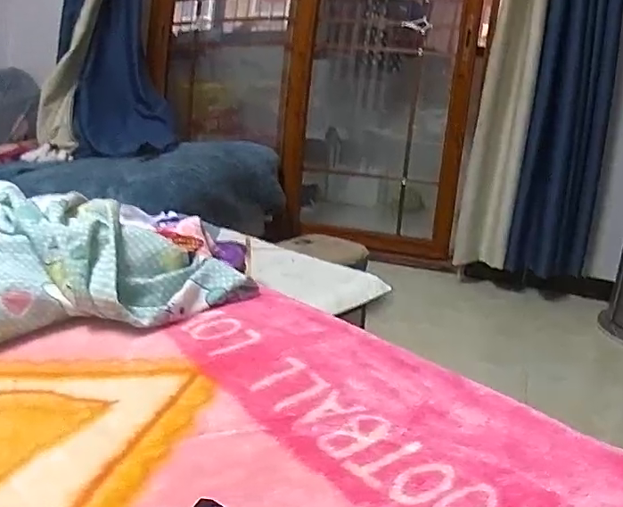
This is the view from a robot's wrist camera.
How far back from the lens is the pink plush blanket at (x=362, y=504) (cm)? Answer in JSON. -> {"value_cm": 27}
Which is at less depth: the surface at (x=587, y=67) or the surface at (x=282, y=225)? Answer in JSON. -> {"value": "surface at (x=587, y=67)"}
State how much farther from the camera the surface at (x=197, y=136) is than the surface at (x=399, y=87). I need it in cm. Answer in JSON. -> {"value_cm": 37}
Pick the nearer of the surface at (x=241, y=118) and the surface at (x=61, y=229). Answer in JSON. -> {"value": "surface at (x=61, y=229)"}
How far off is the surface at (x=575, y=378) from whoever took this picture (cm)? Answer in JSON. -> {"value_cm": 149}
How far is it from the surface at (x=587, y=67) over to the surface at (x=61, y=229) (cm)? Answer in JSON. -> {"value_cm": 193}
